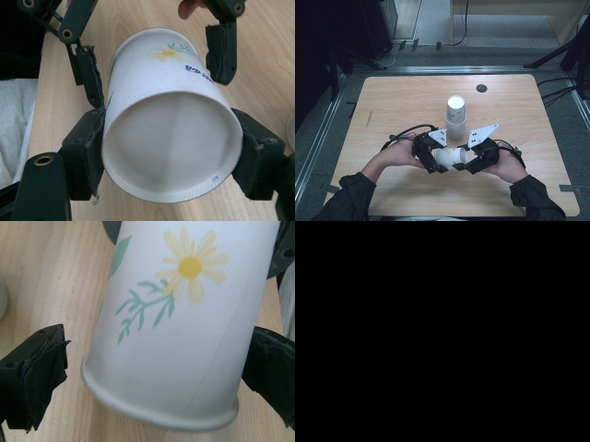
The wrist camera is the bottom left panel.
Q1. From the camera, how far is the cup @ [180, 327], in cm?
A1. approximately 6.0 cm

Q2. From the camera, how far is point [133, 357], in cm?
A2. approximately 6.3 cm

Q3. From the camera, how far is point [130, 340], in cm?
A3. approximately 6.3 cm

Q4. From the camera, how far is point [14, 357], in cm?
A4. approximately 6.4 cm

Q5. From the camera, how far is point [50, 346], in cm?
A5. approximately 7.7 cm

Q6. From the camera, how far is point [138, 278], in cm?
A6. approximately 6.1 cm

